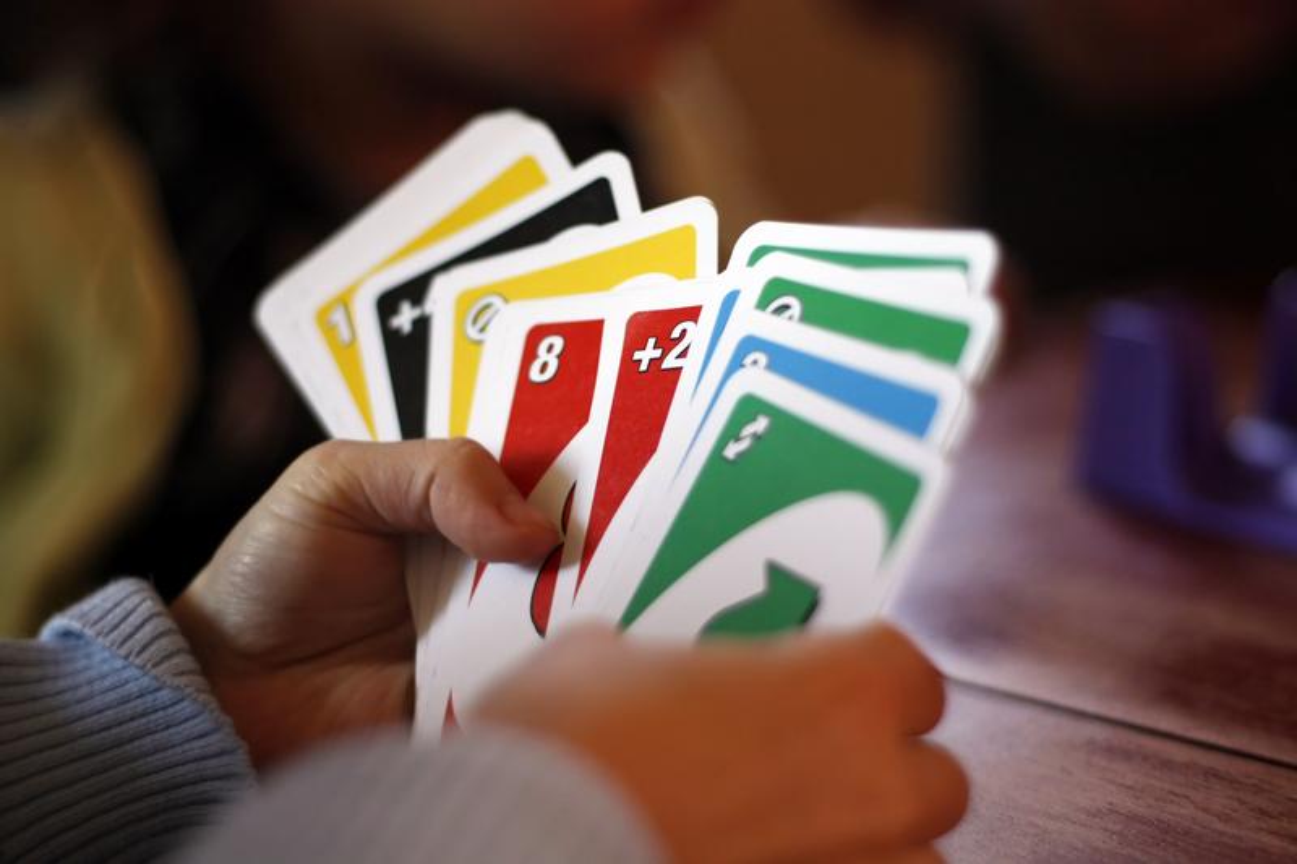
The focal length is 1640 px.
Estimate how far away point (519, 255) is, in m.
0.343
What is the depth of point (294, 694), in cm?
35.2
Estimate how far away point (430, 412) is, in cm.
34.7
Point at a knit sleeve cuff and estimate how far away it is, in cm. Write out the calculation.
Location: (136, 637)
Endpoints: (81, 600), (232, 727)
Span in pixels = sqrt((232 - 81)^2 + (727 - 600)^2) = 197 px
Actual span ≈ 4.1 cm
Depth = focal length * actual span / span in pixels = 1640 * 4.1 / 197 = 34.1 cm
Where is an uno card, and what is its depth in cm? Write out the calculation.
Location: (540, 479)
Endpoints: (440, 725), (569, 320)
Span in pixels = sqrt((569 - 440)^2 + (725 - 320)^2) = 425 px
Actual span ≈ 8.5 cm
Depth = focal length * actual span / span in pixels = 1640 * 8.5 / 425 = 32.8 cm
